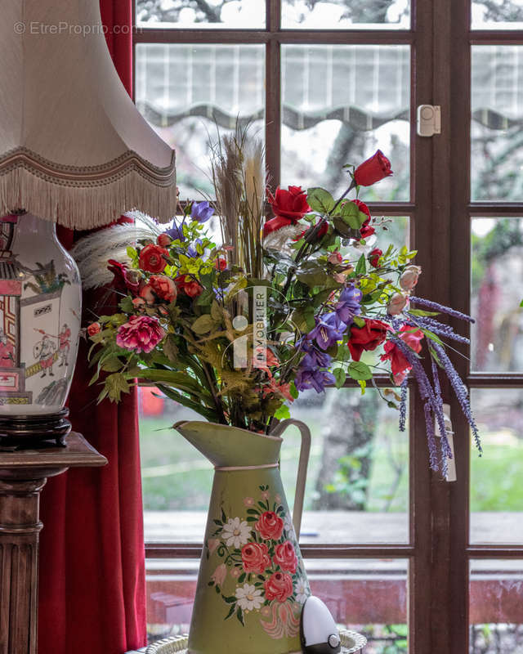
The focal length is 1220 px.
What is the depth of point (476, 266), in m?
2.386
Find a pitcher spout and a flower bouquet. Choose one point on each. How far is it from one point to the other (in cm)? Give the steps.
Pitcher spout: at (230, 444), depth ≈ 185.1 cm
Flower bouquet: at (269, 301), depth ≈ 184.4 cm
Offset in the image plane ≈ 22.4 cm
Depth offset = 185.1 - 184.4 = 0.7 cm
Total distance = sqrt(offset in the image plane^2 + depth offset^2) = sqrt(22.4^2 + 0.7^2) = 22.4 cm
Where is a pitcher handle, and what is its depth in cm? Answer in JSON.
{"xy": [300, 468], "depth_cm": 195.4}
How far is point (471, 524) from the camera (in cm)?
237.8
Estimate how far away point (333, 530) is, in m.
2.374
